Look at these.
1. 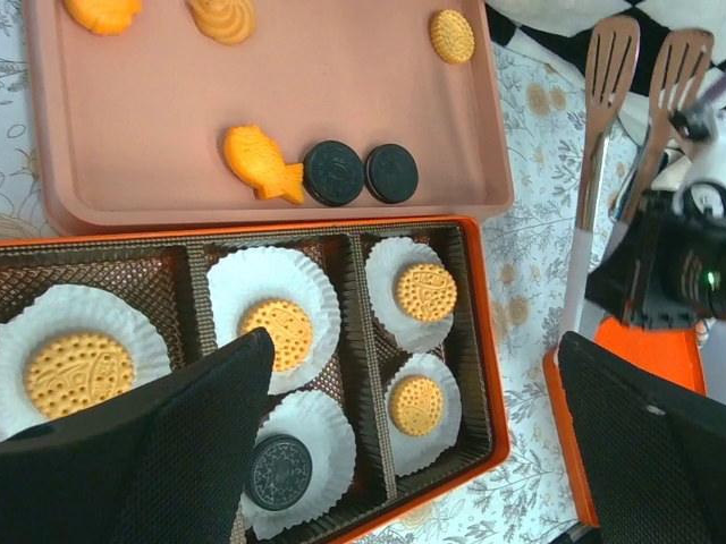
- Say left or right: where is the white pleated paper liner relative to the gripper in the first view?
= left
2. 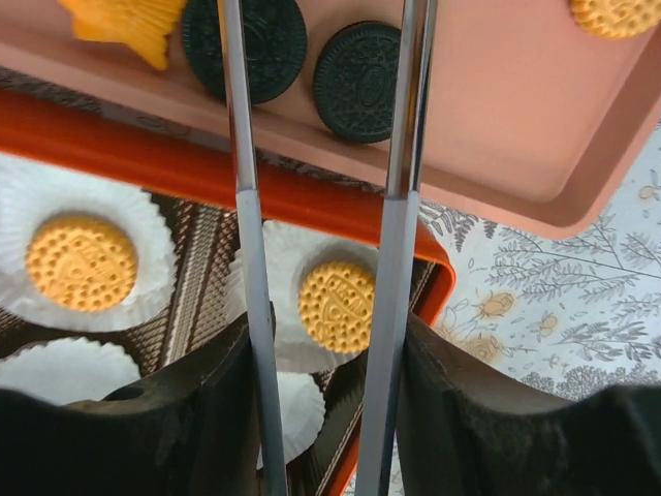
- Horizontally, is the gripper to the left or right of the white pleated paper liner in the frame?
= right
